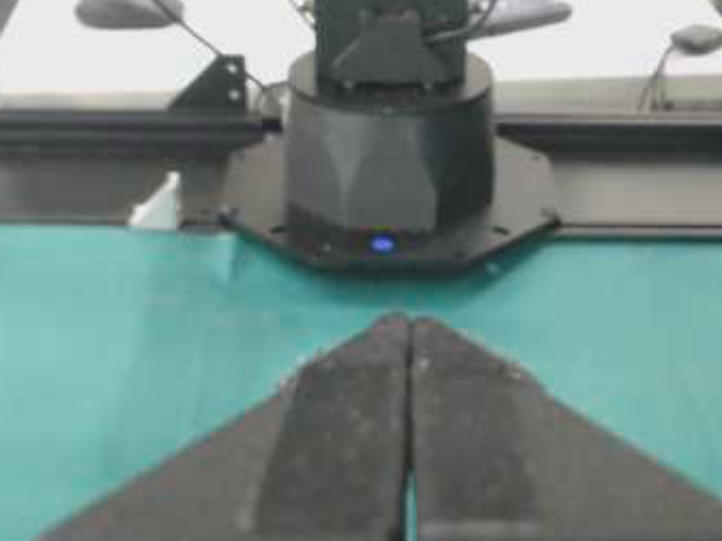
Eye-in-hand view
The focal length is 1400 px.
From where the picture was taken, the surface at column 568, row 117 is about 96.0 cm away.
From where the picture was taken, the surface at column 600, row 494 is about 10.1 cm away.
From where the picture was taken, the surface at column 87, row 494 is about 60.5 cm away.
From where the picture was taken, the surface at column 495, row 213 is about 80.7 cm away.
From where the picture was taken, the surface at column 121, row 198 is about 87.1 cm away.
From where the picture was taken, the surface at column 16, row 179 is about 89.6 cm away.
